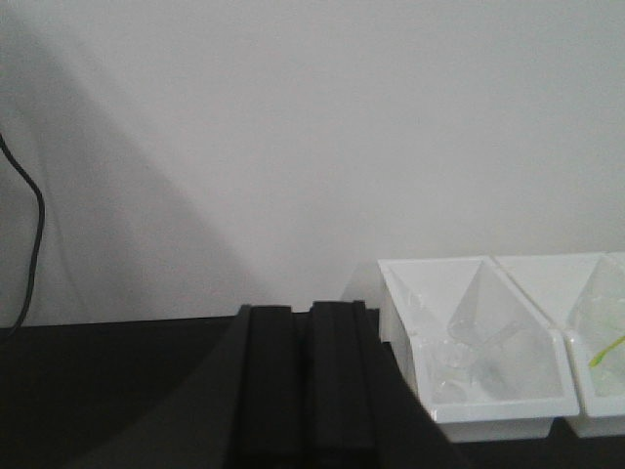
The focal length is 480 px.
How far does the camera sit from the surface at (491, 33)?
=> 61.5 cm.
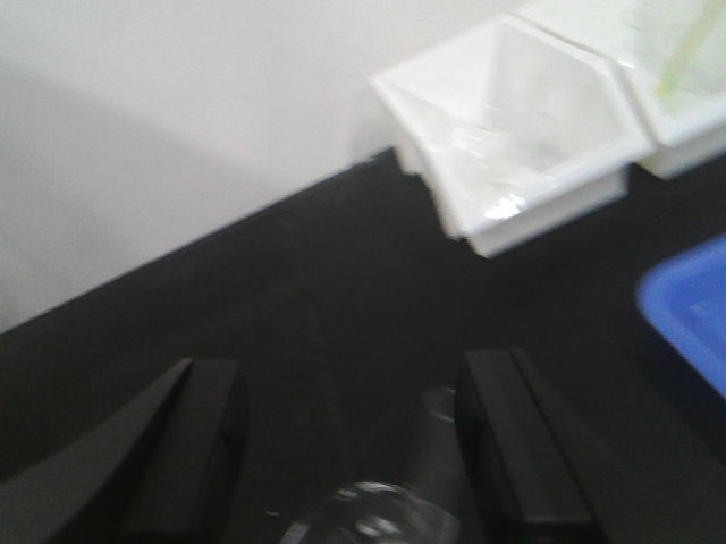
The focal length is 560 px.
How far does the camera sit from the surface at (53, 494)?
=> 6.8 cm.
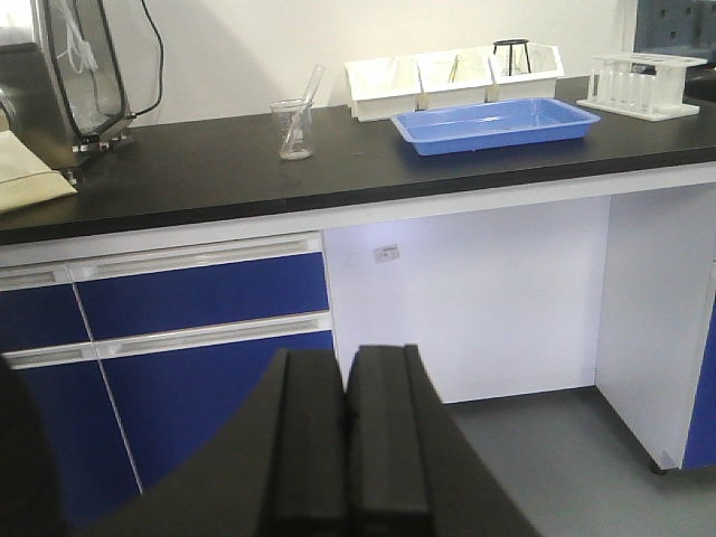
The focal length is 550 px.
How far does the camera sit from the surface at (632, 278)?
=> 119.8 cm.
